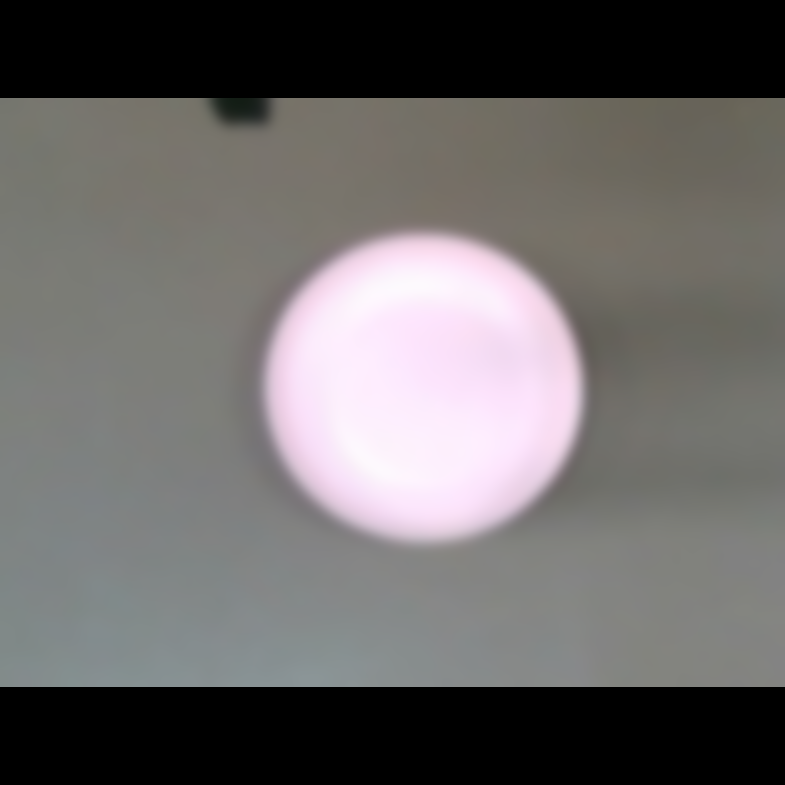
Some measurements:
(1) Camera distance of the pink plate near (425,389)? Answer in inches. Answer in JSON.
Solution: {"answer_in": 24.2}
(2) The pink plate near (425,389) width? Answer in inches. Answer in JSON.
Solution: {"answer_in": 7.8}
